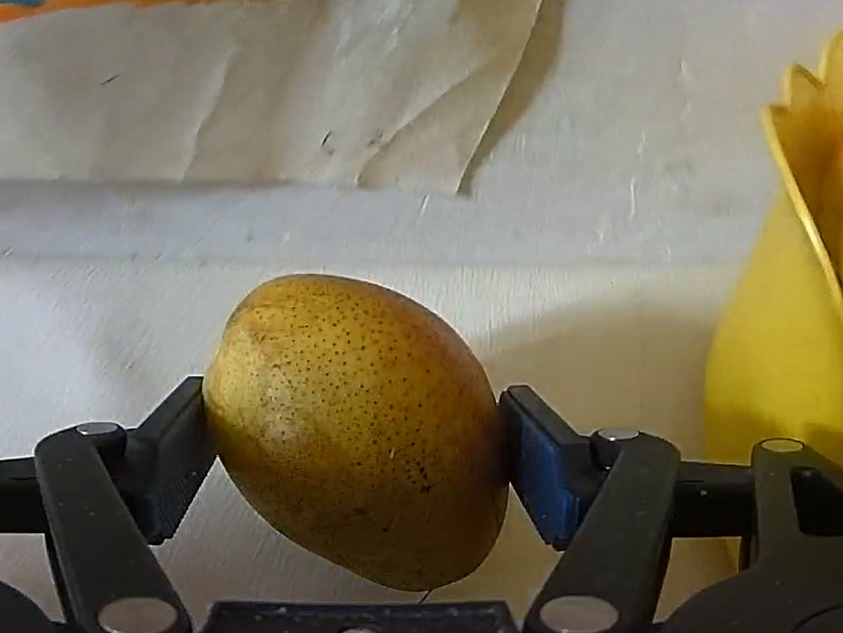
- For the part of the yellow plastic bowl seen at [786, 382] to be deleted by the crop, which half of the frame should be trimmed off, left or right? Format: JSON
- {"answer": "right"}
- Would turning the camera right swing it toward or away from the yellow plastic bowl seen at [786, 382]? Format: JSON
- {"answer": "toward"}
